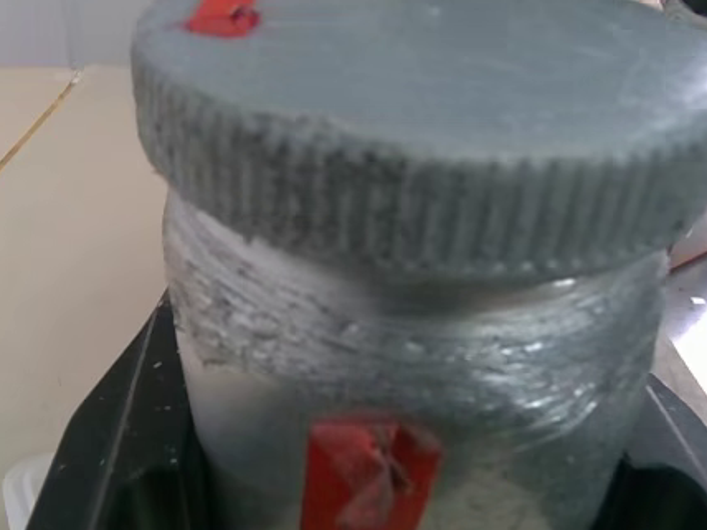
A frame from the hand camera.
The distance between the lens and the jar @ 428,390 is 5.5 cm.
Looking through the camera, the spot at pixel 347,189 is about 5.0 cm away.
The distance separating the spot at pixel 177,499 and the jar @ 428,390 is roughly 2.6 cm.
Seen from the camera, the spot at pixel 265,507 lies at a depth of 6.0 cm.
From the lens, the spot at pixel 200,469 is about 6.3 cm away.
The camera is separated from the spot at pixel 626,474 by 6.5 cm.
